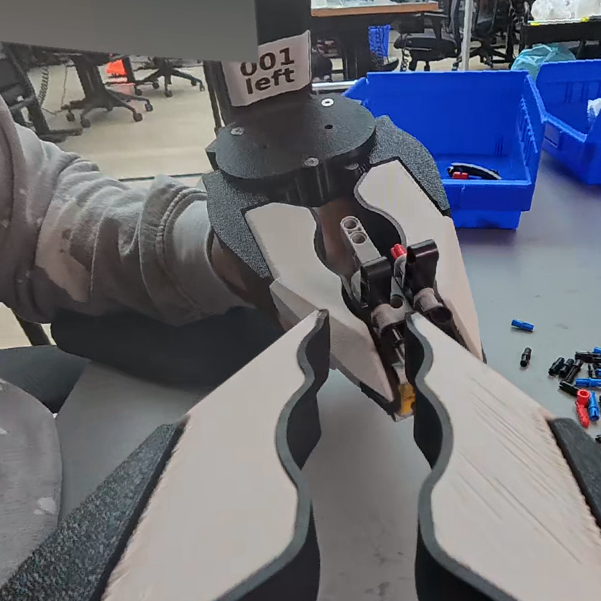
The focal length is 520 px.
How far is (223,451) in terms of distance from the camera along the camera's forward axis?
3.45 inches

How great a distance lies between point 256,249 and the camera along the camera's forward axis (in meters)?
0.207

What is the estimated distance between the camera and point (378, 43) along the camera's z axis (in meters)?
3.629

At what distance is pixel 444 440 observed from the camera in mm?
88

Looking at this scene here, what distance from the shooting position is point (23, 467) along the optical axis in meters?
0.277

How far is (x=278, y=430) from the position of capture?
9.2 cm

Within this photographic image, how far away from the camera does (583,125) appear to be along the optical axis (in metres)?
0.738

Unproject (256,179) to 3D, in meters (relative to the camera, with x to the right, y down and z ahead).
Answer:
(-0.016, -0.047, 0.227)

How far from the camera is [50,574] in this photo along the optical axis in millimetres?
69

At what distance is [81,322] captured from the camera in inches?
15.68
